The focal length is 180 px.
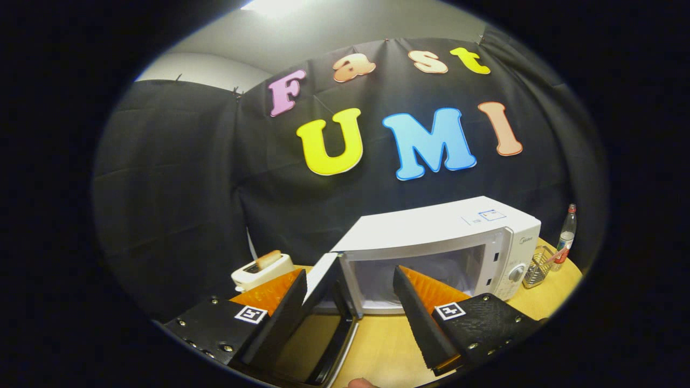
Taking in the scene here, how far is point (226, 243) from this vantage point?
2.298ft

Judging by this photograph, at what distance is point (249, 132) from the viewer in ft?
2.650

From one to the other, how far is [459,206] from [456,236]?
8.18 inches

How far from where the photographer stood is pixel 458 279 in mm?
339

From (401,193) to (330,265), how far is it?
47.7cm

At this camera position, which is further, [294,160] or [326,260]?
[294,160]

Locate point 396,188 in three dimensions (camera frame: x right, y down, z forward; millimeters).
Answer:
(178, -53, 654)

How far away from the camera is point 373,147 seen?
0.663 metres

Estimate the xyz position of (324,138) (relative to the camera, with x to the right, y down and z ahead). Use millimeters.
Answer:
(-111, -311, 720)

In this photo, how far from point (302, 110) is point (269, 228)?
0.693 metres

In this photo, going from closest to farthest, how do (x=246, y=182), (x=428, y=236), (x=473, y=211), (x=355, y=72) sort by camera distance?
(x=428, y=236), (x=473, y=211), (x=355, y=72), (x=246, y=182)

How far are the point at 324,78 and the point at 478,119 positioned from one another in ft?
2.542

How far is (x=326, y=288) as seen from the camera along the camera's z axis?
22.6cm

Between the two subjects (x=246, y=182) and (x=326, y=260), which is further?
(x=246, y=182)

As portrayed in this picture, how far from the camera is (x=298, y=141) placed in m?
0.752

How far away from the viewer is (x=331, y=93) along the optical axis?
694mm

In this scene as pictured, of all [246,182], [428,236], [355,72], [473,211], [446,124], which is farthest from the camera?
[246,182]

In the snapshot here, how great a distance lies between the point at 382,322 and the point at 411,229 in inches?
10.29

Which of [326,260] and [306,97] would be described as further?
[306,97]

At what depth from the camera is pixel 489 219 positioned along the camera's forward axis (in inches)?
10.04

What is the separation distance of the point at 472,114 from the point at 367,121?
46.5 cm

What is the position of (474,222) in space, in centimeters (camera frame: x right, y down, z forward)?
(23.1, 4.5, 26.7)

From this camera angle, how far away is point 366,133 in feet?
2.187
